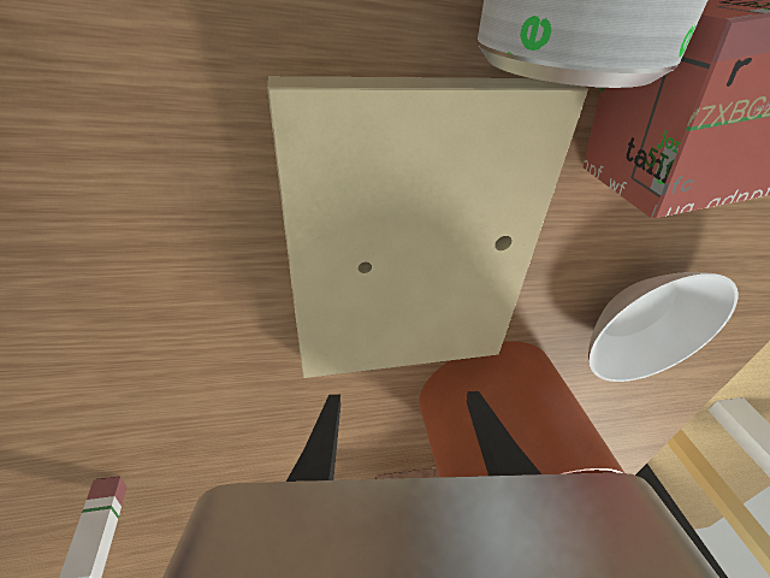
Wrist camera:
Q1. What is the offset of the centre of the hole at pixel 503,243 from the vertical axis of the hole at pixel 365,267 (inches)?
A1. 2 inches.

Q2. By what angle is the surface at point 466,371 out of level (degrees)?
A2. 89°.

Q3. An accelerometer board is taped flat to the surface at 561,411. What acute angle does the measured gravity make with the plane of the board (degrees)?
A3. 1°.

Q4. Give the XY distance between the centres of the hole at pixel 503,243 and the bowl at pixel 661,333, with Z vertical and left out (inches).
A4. 5 inches.

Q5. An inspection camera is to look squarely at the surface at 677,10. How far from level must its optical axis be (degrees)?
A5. 78°.

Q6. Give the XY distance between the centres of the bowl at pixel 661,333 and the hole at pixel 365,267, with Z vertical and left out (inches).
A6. 7 inches.

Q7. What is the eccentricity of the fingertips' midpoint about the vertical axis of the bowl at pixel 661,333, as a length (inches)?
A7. 6 inches.

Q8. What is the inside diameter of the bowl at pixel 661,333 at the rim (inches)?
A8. 3 inches.

